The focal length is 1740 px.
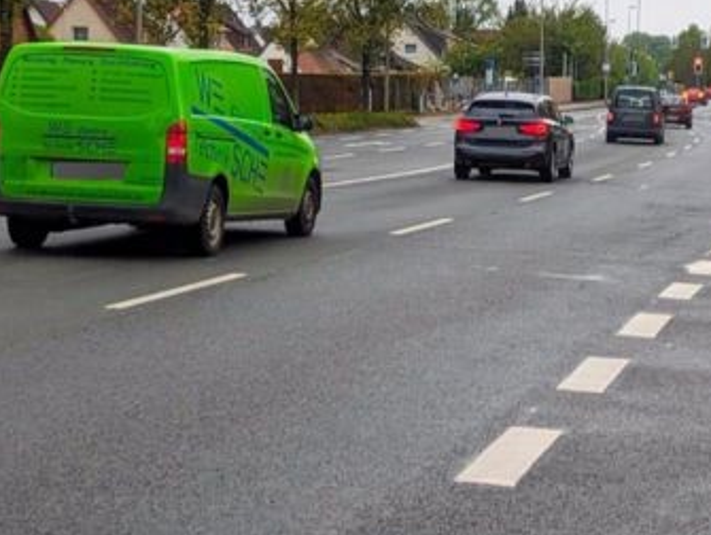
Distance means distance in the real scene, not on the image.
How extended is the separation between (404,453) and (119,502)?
4.25 feet

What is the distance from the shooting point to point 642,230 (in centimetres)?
1942

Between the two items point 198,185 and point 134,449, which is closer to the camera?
point 134,449

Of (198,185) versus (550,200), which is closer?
(198,185)

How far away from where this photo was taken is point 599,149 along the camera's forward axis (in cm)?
4969

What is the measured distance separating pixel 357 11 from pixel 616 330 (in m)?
69.9

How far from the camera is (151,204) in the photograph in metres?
14.7

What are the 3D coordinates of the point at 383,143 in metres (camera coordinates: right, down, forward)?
(0.84, -3.78, 52.83)

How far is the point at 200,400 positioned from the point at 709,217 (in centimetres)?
1524

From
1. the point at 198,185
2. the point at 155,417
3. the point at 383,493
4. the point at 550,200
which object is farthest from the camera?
the point at 550,200

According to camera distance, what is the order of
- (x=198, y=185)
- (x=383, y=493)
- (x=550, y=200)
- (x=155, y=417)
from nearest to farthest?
1. (x=383, y=493)
2. (x=155, y=417)
3. (x=198, y=185)
4. (x=550, y=200)

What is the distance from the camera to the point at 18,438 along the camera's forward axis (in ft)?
22.7

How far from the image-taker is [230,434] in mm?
7068

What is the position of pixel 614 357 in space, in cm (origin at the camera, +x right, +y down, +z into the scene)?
(140, 49, 936)

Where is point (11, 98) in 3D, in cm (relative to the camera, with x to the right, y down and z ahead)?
(-293, -145, 1499)

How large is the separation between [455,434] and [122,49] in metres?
8.56

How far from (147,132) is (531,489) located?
9.03 m

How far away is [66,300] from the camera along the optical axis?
11607 millimetres

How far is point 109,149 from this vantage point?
14.7 meters

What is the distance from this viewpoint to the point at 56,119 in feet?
48.6

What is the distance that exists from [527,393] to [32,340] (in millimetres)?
2987

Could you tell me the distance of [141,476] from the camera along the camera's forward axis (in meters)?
6.26
